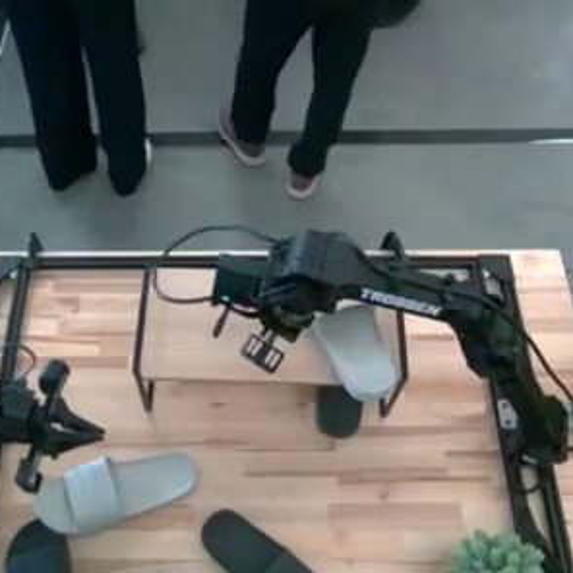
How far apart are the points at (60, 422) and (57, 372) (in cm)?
7.2
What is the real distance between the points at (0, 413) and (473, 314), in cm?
62.5
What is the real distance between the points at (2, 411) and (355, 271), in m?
0.516
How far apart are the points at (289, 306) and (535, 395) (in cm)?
37.2
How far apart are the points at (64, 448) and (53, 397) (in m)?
0.075
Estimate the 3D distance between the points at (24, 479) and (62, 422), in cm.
10.0
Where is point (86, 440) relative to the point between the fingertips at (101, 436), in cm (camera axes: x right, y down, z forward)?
-2.0, 0.4, -0.8
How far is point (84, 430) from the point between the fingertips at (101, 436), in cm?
2.7
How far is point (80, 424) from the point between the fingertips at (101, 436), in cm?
3.4
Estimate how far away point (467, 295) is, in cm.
68.8
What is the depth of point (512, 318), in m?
0.742
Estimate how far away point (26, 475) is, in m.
0.811
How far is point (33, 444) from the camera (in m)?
0.841
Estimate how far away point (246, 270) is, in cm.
73.5
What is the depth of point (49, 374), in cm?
88.5
